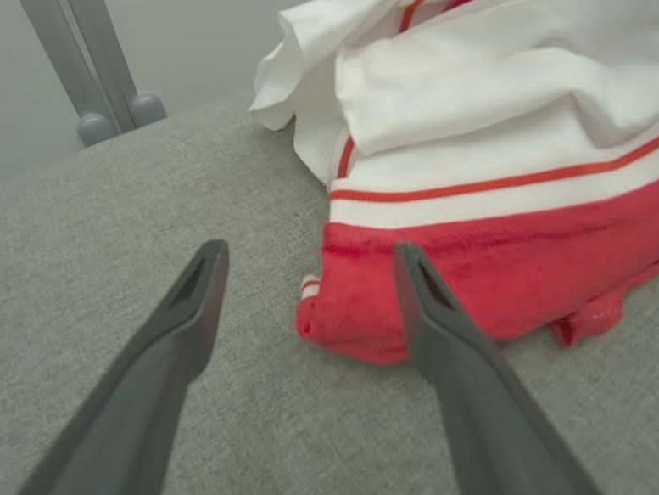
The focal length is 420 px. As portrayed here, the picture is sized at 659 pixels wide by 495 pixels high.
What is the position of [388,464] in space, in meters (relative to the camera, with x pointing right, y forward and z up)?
(0.017, 0.122, -0.062)

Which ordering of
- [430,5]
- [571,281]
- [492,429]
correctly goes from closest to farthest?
[492,429]
[571,281]
[430,5]

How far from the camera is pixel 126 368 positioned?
69 mm

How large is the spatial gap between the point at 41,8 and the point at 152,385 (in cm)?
49.9

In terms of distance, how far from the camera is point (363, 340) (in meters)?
0.125

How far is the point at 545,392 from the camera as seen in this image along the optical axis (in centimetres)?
13.6

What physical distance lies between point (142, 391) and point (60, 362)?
0.098 meters

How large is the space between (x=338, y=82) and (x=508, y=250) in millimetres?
86

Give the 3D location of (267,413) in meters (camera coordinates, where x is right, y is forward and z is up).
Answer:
(-0.019, 0.130, -0.052)

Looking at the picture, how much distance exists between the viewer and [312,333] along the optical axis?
4.96 inches

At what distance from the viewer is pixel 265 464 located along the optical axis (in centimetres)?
12.1

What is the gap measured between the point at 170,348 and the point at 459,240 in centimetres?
8.8

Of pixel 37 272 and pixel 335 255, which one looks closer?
pixel 335 255

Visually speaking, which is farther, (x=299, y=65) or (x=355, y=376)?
(x=299, y=65)

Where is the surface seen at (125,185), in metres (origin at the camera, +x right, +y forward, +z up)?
(-0.107, 0.208, 0.033)

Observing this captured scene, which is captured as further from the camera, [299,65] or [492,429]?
[299,65]

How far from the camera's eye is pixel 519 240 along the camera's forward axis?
12.6cm

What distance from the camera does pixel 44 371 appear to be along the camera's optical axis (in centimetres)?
13.7

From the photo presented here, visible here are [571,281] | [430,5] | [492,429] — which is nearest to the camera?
[492,429]

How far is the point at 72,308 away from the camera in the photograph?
154 millimetres

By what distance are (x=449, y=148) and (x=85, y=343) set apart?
0.479 feet

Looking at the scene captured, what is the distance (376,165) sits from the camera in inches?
5.74

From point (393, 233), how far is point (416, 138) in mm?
36
